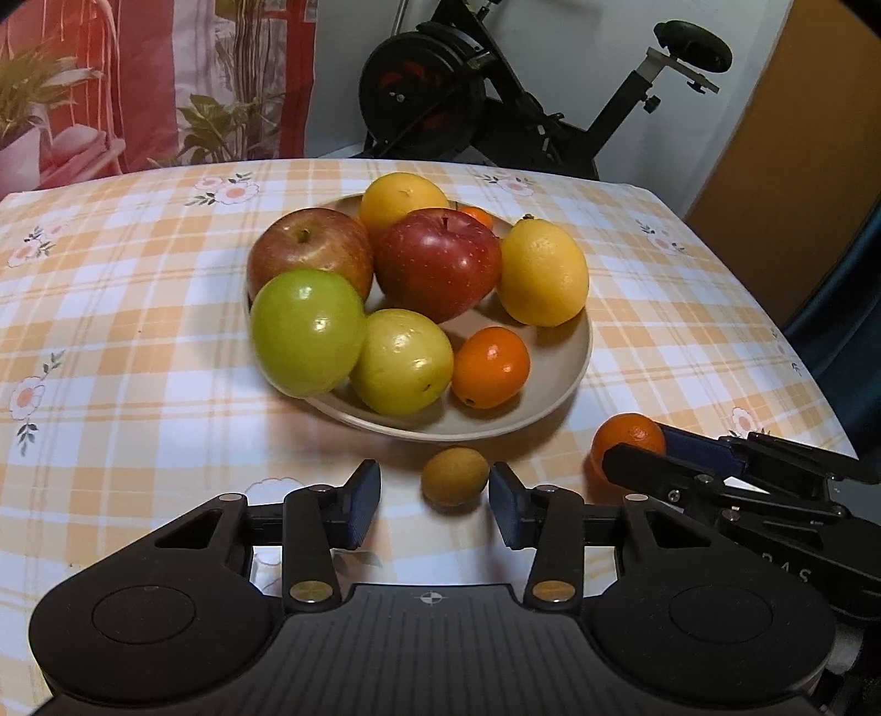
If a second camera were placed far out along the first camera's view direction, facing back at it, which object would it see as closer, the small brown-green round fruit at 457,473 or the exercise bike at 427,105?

the exercise bike

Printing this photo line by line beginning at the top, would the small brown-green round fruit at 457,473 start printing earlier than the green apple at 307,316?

no

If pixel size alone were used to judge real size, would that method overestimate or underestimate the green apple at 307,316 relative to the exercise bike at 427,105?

overestimate

